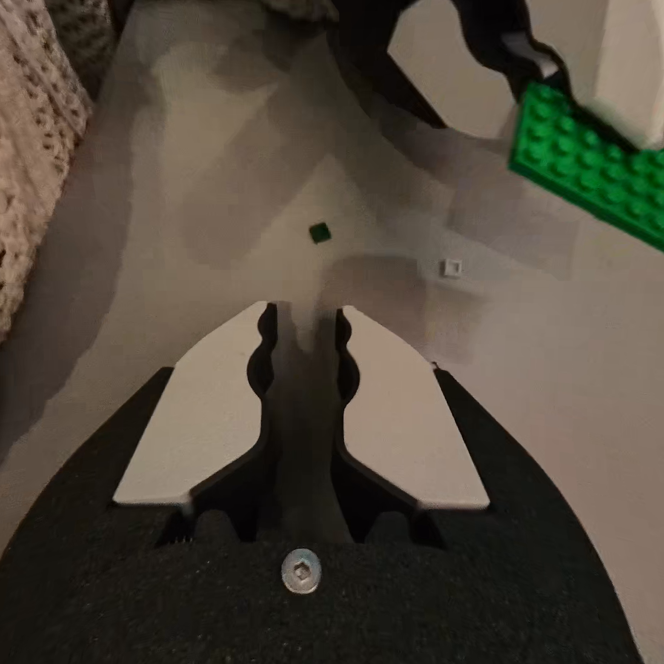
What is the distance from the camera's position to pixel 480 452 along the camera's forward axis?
0.074 meters

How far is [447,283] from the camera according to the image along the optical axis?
0.168 meters

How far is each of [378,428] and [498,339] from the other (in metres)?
0.109

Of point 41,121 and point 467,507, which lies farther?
point 41,121

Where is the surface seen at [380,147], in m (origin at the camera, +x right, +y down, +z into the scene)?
(0.024, -0.097, 0.184)

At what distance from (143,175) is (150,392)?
131mm

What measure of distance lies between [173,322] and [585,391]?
7.27 inches

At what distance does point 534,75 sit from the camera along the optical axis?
0.112 m

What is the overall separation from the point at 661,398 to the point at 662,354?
0.021 meters

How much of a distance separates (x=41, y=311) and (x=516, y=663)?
0.182 metres

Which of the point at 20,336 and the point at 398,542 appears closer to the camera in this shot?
the point at 398,542

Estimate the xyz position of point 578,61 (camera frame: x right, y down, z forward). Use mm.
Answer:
(65, -72, 98)

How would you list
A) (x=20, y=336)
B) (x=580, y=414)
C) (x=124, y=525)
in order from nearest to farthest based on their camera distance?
(x=124, y=525), (x=20, y=336), (x=580, y=414)

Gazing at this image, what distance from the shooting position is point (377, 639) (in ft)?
0.143

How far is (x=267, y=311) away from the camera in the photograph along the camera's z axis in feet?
0.391

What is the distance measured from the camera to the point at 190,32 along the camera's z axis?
0.618ft

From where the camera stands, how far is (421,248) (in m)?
0.171

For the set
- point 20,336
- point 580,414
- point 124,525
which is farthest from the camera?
point 580,414

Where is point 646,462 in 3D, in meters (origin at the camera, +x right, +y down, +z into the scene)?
(0.132, 0.056, 0.157)

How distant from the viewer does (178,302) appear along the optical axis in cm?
14.8

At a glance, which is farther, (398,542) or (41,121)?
(41,121)

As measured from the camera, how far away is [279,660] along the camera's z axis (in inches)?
1.60

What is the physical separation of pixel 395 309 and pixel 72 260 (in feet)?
0.486
